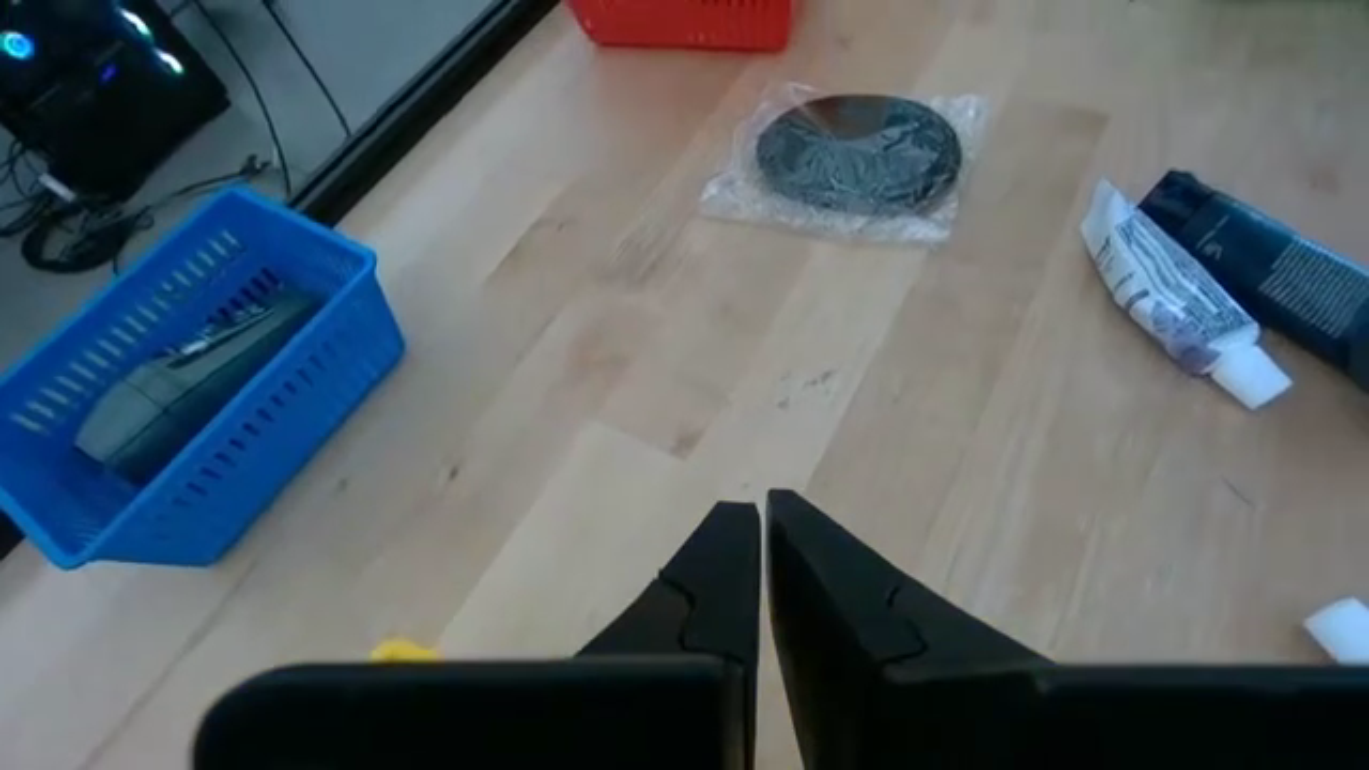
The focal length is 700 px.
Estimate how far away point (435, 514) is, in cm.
28.0
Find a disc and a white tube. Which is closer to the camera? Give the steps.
Disc: pixel (858, 152), depth ≈ 33.9 cm
White tube: pixel (1171, 298), depth ≈ 25.1 cm
Comparison: 25.1 < 33.9
Closer: white tube
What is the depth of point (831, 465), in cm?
26.2
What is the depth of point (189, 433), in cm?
29.5
